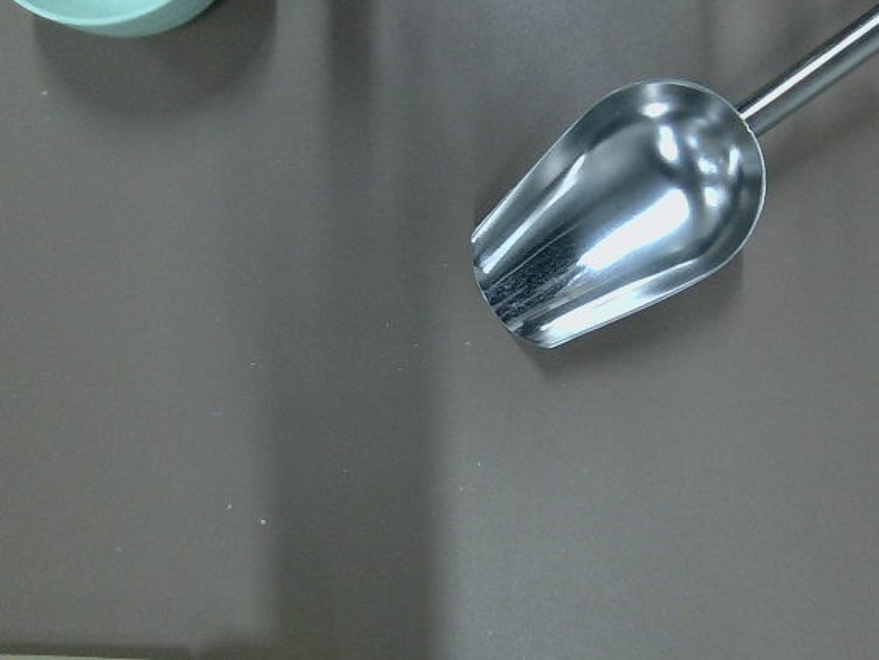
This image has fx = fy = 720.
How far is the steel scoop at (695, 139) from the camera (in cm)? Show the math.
True size ≈ 8.0 cm
Endpoints: (640, 84), (762, 206)
Size in the image = √((762 - 640)² + (206 - 84)²) = 173 px
Depth = focal length × true size / size in the image = 720 × 8.0 / 173 = 33.3 cm
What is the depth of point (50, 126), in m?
0.39
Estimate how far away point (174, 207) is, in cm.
38.2
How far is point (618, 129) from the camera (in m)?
0.34
